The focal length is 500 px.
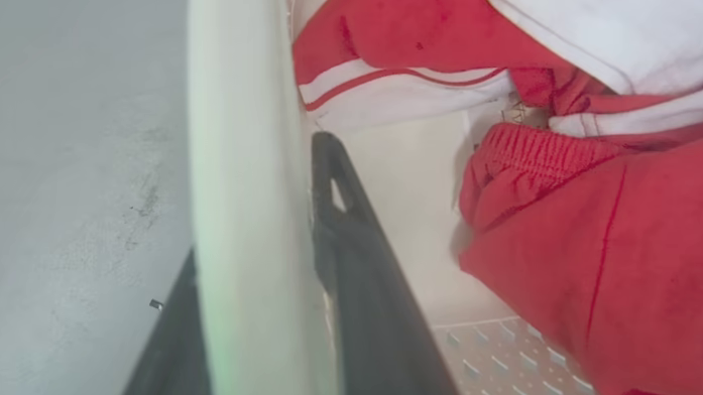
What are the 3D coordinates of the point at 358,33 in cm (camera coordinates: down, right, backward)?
(-7.5, 0.4, -21.9)

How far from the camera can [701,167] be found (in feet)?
0.644

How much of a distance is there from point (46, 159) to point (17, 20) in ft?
0.274

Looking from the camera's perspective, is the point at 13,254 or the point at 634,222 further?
the point at 13,254

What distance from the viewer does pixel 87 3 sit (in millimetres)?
255

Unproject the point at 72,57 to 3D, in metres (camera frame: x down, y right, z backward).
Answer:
(-0.078, -0.160, -0.260)

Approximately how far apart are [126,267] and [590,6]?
27.5 cm

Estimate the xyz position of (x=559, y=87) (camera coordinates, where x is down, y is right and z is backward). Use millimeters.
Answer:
(-52, 98, -236)

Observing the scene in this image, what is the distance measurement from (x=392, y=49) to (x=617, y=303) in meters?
0.135

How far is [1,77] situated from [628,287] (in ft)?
1.080

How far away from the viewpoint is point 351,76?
0.231 meters

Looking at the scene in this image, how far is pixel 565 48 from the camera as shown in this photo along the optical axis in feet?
0.717

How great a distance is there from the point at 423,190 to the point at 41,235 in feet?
0.720

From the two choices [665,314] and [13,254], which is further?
[13,254]

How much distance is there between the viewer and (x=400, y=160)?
0.844ft

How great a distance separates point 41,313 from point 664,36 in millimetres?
355

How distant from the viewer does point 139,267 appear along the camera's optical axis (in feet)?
0.935

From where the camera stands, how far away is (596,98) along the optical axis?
0.752ft

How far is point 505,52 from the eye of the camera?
0.732 feet

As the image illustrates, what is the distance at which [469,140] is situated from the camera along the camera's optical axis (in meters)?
0.255
